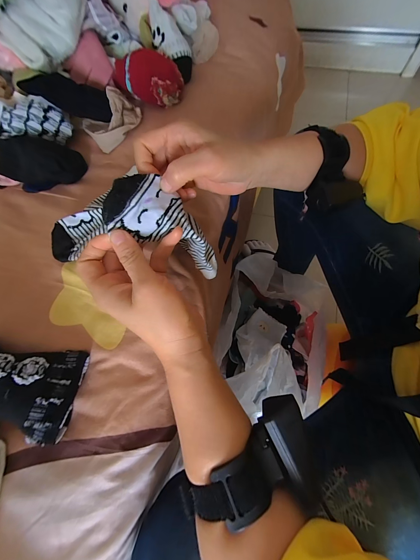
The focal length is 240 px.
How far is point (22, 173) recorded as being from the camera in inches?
12.48

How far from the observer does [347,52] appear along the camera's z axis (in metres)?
1.061

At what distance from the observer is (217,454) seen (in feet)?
0.615

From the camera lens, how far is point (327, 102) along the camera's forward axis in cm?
123.4

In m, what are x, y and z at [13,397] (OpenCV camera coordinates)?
(-0.164, 0.096, 0.214)

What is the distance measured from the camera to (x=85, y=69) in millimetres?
343

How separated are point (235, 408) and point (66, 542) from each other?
167 millimetres

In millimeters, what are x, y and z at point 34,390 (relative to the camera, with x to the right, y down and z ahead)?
(-153, 94, 222)

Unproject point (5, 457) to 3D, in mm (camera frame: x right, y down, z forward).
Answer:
(-179, 154, 230)

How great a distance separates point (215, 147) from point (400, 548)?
16.41 inches

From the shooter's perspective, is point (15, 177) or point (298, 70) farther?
point (298, 70)

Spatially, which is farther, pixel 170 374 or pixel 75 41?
pixel 75 41

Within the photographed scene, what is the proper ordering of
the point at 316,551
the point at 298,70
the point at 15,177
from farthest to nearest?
the point at 298,70 → the point at 15,177 → the point at 316,551

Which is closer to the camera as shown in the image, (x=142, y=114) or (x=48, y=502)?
(x=48, y=502)

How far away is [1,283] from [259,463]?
32.3 cm

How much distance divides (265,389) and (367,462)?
0.765 feet

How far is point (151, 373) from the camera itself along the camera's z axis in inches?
10.33

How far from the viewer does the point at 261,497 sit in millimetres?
186

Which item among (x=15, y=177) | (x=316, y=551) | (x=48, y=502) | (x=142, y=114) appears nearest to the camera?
(x=316, y=551)

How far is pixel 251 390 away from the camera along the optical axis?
1.633 feet

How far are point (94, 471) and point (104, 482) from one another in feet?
0.043

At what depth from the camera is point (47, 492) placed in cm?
21.8

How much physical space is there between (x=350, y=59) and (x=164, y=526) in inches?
67.26
